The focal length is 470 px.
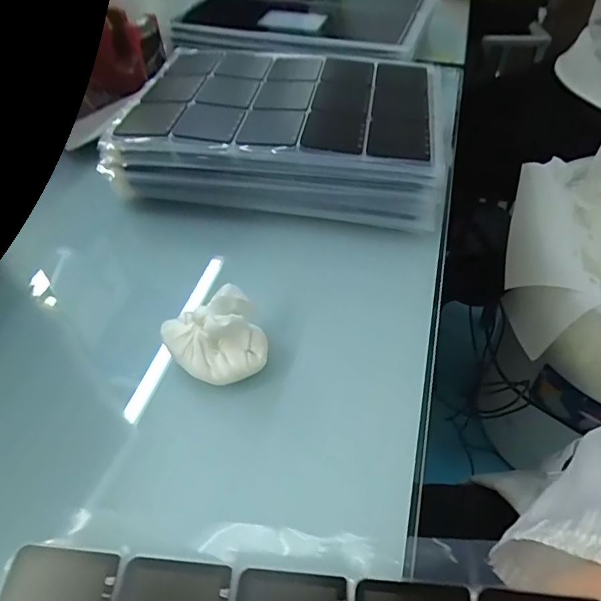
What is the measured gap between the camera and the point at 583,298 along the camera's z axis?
0.629m

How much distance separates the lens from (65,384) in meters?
0.541

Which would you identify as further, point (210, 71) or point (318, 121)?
point (210, 71)

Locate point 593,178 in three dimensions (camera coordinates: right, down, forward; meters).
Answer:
(0.518, -0.215, 0.837)

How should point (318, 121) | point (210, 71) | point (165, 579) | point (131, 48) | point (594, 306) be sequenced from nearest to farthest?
point (165, 579) < point (318, 121) < point (210, 71) < point (131, 48) < point (594, 306)

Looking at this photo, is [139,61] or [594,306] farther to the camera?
[594,306]

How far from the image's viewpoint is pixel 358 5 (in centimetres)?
71.7

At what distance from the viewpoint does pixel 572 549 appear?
0.229m

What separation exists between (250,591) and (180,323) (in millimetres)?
151

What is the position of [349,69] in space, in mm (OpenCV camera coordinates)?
(50, -234, 481)

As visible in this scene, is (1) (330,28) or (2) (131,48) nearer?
(2) (131,48)

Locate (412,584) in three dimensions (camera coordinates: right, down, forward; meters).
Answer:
(0.050, 0.126, 0.211)

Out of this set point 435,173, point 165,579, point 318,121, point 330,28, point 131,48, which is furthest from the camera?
point 330,28

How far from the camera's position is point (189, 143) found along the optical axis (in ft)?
1.267

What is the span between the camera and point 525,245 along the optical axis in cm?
88.6

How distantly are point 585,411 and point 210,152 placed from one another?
27.70 inches

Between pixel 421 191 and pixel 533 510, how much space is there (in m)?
0.231

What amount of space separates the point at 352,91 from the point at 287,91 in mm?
63

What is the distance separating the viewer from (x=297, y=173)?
375 millimetres

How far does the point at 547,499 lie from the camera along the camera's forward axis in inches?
11.50

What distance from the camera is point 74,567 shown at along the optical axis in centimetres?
22.0

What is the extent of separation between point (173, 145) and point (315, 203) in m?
0.125

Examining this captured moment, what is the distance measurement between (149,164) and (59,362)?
276 mm
